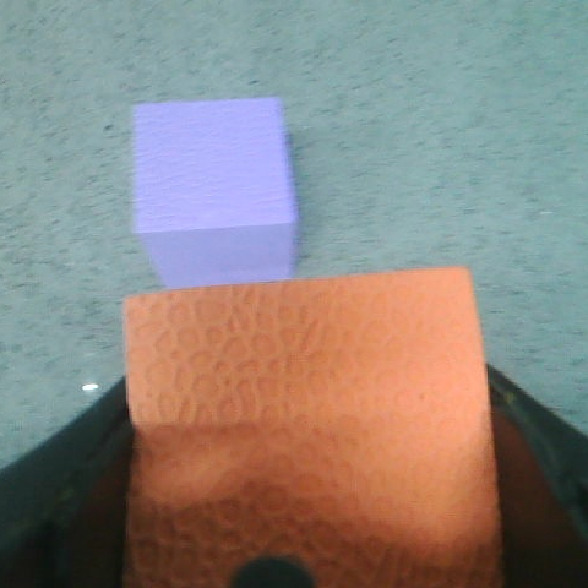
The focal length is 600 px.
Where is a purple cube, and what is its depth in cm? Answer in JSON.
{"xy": [214, 192], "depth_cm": 23.2}
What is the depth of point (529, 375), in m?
0.270
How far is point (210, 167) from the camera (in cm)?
23.7
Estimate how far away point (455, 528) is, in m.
0.091
